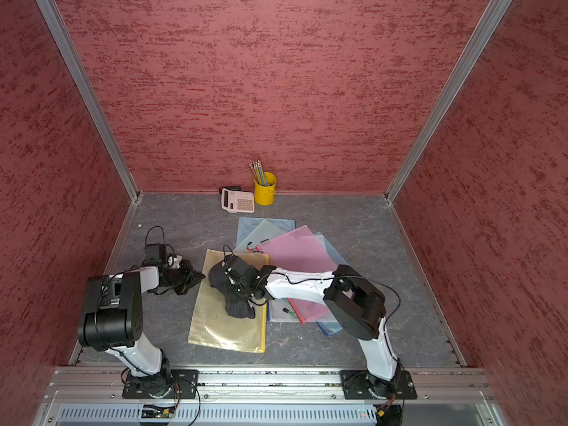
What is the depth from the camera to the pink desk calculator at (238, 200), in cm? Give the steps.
Real size ≈ 15.0 cm
Edge pixels: (221, 200), (254, 200)
Apparent size = 254 - 221 = 33 px
Focal length ≈ 270 px
Depth = focal length · real size / apparent size = 270 · 15.0 / 33 = 122.7 cm
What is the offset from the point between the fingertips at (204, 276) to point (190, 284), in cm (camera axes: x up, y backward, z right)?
-0.9, 7.6, -3.2
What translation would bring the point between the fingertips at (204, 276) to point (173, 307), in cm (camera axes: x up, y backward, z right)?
-9.4, 4.7, -9.3
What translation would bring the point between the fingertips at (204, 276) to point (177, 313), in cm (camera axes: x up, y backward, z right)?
-10.9, 5.8, -7.9
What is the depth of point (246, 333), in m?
0.847
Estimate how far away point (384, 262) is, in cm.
101.5
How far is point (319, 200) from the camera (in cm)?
122.1
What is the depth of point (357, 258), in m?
1.028
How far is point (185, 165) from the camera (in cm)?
114.3
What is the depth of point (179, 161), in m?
1.120
